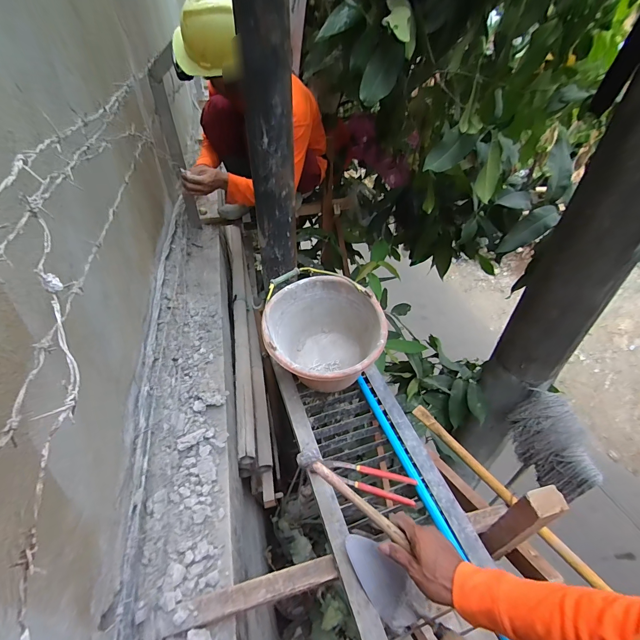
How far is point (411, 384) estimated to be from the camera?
1633 mm

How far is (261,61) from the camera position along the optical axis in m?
0.681

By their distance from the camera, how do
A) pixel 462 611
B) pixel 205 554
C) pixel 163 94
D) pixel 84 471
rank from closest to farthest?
pixel 462 611
pixel 84 471
pixel 205 554
pixel 163 94

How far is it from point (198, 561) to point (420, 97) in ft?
4.659

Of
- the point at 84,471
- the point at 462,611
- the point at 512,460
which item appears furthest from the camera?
the point at 512,460

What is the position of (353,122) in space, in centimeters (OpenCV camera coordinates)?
(19.7, -115.7, 196.2)

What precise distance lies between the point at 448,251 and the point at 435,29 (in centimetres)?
107.7

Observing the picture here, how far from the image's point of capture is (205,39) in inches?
39.10

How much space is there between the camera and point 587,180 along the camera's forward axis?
35.60 inches

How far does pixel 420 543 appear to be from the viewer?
1.624ft

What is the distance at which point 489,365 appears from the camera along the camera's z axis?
1.436 m

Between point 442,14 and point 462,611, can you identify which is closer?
point 462,611

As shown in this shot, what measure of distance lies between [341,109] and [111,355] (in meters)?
1.699

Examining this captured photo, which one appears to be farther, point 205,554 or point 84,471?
point 205,554

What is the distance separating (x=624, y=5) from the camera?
4.935ft

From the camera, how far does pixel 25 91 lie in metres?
0.515

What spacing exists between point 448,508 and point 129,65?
165.5cm

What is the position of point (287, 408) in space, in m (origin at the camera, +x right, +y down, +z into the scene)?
(-0.081, 0.218, 0.827)

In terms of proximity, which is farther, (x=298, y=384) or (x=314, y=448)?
(x=298, y=384)

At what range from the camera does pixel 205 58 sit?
1027 millimetres

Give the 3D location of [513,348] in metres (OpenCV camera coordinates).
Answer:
(0.756, 0.113, 1.306)

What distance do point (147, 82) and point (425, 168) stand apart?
3.489 feet

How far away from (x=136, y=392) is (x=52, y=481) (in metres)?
0.402
